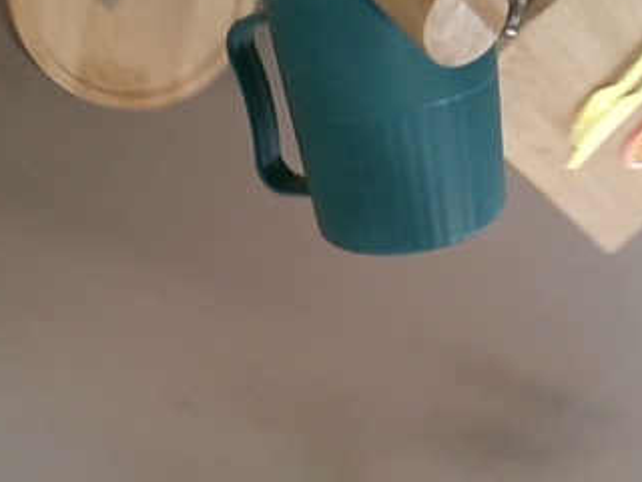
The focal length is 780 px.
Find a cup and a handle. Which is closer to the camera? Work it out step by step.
Cup: at (396, 129), depth ≈ 25.1 cm
Handle: at (279, 179), depth ≈ 33.6 cm
Compare the depths: 25.1 < 33.6
Answer: cup
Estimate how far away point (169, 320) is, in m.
0.640
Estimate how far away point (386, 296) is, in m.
0.736
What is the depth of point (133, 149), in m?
0.514
